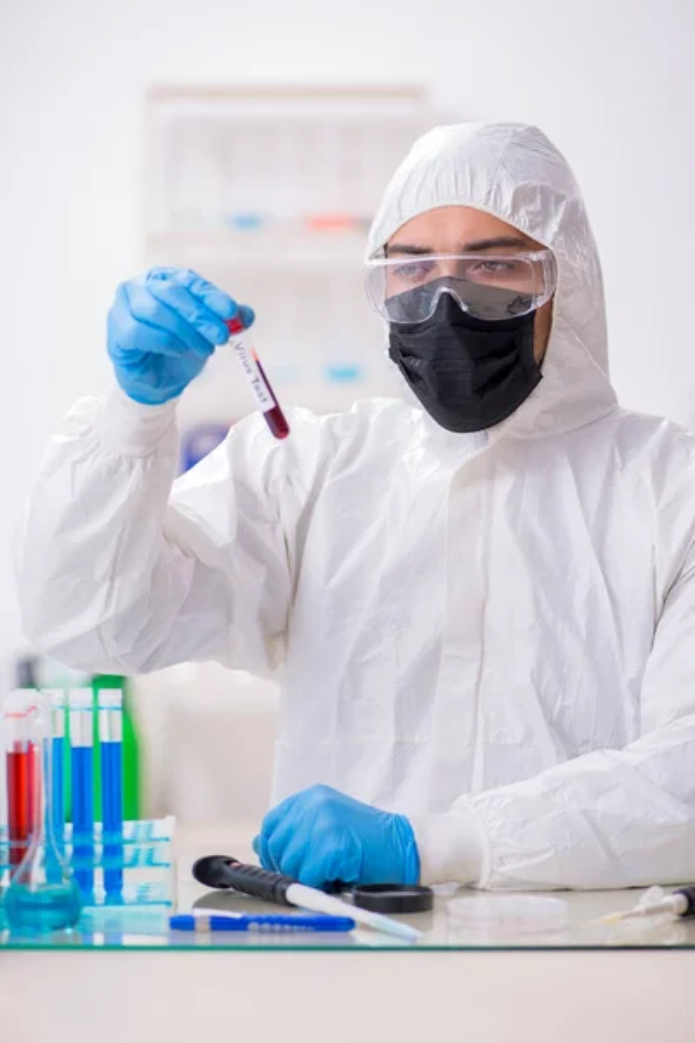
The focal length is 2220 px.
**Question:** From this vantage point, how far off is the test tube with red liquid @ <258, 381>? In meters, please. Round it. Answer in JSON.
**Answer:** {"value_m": 1.64}

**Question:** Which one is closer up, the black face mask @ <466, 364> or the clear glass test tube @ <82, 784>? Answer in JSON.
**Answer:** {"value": "clear glass test tube"}

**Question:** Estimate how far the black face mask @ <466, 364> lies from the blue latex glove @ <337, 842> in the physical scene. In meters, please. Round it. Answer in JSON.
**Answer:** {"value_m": 0.54}

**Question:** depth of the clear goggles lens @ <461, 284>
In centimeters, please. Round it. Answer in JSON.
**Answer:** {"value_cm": 194}

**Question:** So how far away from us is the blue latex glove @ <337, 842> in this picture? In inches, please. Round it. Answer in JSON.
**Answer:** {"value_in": 61}

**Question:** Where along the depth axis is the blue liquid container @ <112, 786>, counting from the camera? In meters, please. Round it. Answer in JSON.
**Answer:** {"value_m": 1.54}

